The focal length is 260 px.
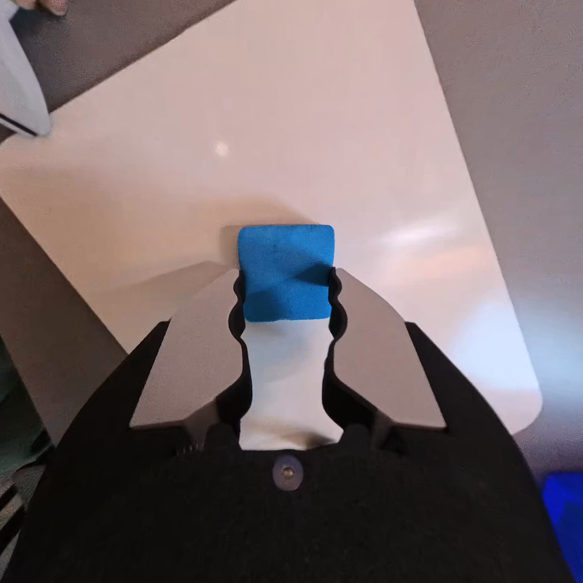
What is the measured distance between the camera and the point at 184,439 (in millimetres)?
62

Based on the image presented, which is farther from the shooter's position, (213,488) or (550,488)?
(550,488)

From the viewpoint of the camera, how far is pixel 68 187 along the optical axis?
135 millimetres

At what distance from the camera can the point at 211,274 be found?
0.153 metres

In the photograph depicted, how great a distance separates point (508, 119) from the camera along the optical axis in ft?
0.492

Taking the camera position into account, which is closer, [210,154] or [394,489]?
[394,489]

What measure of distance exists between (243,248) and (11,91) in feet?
0.360

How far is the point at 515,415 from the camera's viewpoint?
201 mm

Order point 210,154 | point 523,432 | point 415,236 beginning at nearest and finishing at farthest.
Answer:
point 210,154 → point 415,236 → point 523,432

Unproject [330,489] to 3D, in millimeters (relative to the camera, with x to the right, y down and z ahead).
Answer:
(7, 36, 48)

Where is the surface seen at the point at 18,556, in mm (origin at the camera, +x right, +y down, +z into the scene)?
(-45, 44, 43)

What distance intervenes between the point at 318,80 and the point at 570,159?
15.9cm

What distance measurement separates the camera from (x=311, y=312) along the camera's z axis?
141 mm

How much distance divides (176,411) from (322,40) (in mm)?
176

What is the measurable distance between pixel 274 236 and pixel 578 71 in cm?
19.5

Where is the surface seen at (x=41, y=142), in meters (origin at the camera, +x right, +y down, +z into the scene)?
(-0.126, -0.075, 0.129)

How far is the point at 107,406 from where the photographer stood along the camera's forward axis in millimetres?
65

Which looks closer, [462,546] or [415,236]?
[462,546]

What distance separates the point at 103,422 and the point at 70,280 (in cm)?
12.3

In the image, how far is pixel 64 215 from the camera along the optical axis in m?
0.138

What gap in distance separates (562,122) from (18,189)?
0.994 feet

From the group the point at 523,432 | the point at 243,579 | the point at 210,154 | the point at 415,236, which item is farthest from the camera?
the point at 523,432

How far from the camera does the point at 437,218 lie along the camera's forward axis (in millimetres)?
159
